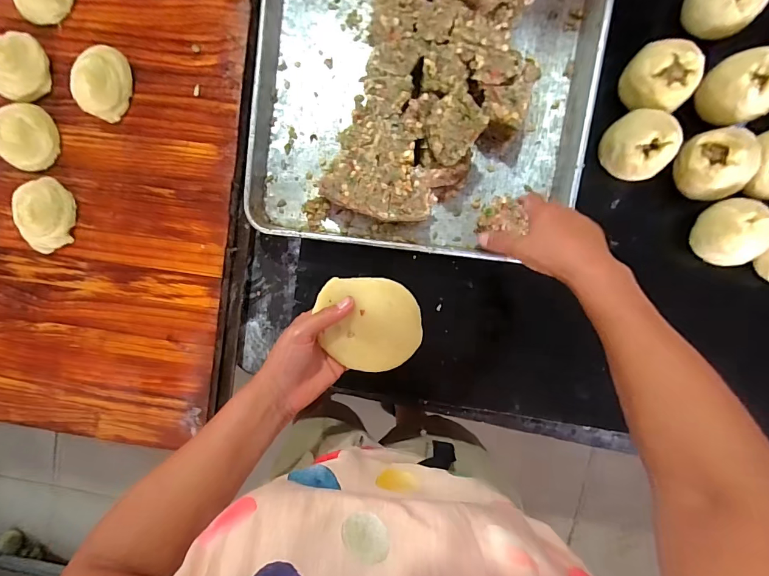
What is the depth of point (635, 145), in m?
0.44
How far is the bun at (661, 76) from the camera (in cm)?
46.0
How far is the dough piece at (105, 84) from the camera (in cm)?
49.7
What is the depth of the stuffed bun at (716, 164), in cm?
47.2
